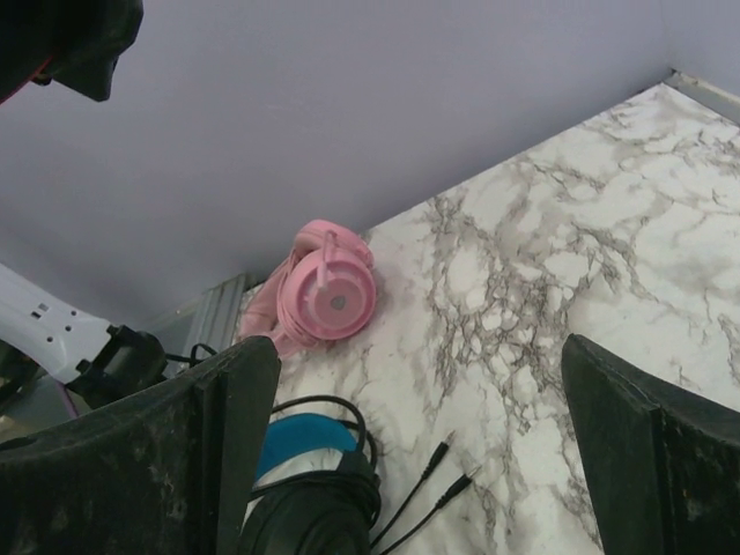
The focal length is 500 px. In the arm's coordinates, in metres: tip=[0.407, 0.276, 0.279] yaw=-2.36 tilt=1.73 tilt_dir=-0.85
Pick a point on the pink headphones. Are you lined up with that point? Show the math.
Pink headphones: at (311, 306)
Going straight down, the gripper lands: below the picture
Offset right in the picture ≈ -0.225 m
Offset up in the picture ≈ 0.301 m
Picture right, in the arm's axes = (cos(yaw), sin(yaw)) = (cos(-2.36), sin(-2.36)) = (-0.710, -0.704)
Picture up, in the arm's axes = (-sin(yaw), cos(yaw)) = (0.704, -0.710)
Move = offset right * picture right + offset up * picture up = -0.225 * (-0.710, -0.704) + 0.301 * (0.704, -0.710) = (0.372, -0.055) m
New position = tip + move = (0.407, 0.276) + (0.372, -0.055) = (0.779, 0.221) m
Length of the move = sqrt(0.372^2 + (-0.055)^2) = 0.376 m
Lined up (within 0.02 m)? 0.376 >= 0.02, so no
